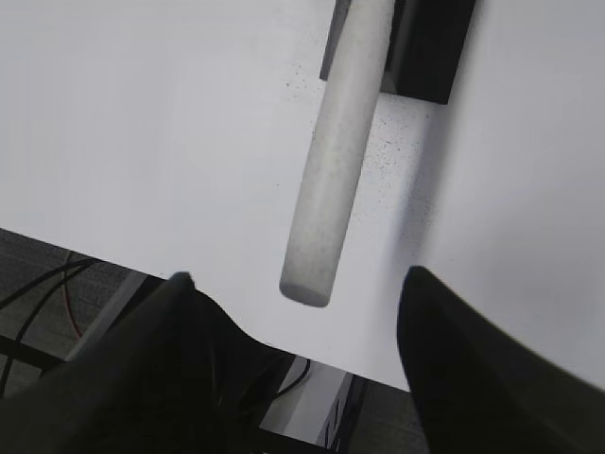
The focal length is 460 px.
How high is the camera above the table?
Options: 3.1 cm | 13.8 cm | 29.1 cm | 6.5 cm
29.1 cm

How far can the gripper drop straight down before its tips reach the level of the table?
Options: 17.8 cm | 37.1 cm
17.8 cm

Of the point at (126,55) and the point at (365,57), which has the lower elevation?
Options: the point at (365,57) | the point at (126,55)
the point at (126,55)

